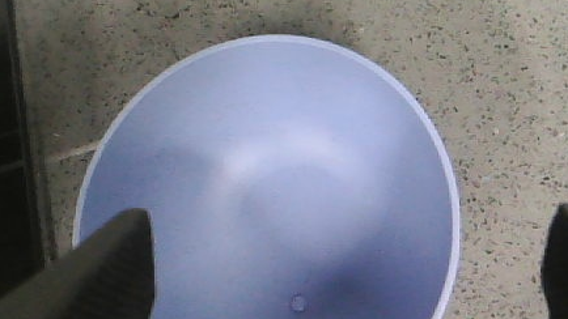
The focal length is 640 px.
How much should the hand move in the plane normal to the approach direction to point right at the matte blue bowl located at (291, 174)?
3.1 cm left / 8.5 cm down
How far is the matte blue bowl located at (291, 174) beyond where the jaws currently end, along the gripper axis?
about 18.3 cm
